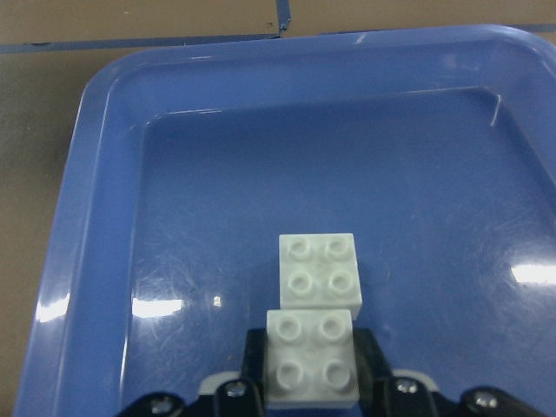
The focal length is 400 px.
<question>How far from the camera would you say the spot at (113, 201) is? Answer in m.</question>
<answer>0.196</answer>
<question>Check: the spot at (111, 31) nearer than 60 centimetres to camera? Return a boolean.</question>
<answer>True</answer>
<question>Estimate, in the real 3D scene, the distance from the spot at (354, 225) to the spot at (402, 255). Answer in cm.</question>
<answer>2.7</answer>
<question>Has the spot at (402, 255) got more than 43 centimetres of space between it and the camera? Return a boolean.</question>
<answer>False</answer>
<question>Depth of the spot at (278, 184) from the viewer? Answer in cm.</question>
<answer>21.5</answer>
